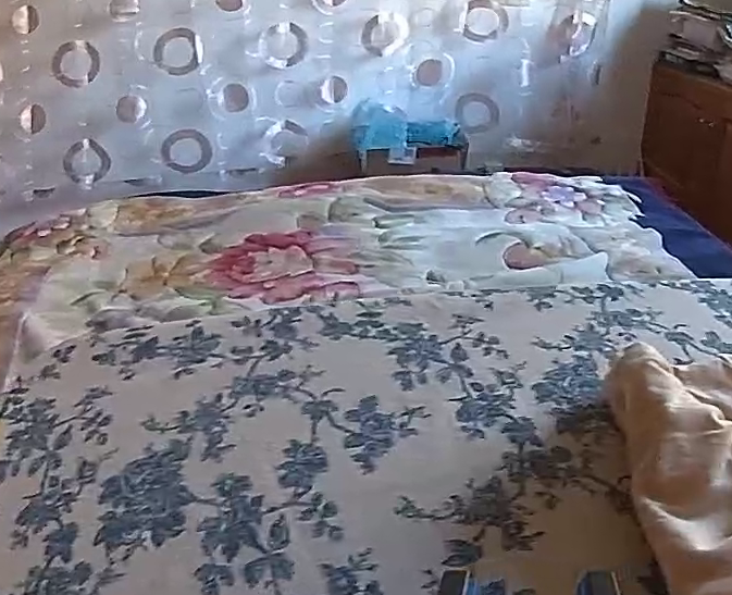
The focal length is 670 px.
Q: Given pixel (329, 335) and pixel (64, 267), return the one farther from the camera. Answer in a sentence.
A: It's pixel (64, 267).
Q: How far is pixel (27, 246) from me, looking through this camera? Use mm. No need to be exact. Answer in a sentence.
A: The depth is 1224 mm.
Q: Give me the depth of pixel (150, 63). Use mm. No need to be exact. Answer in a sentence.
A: It's 1905 mm away.
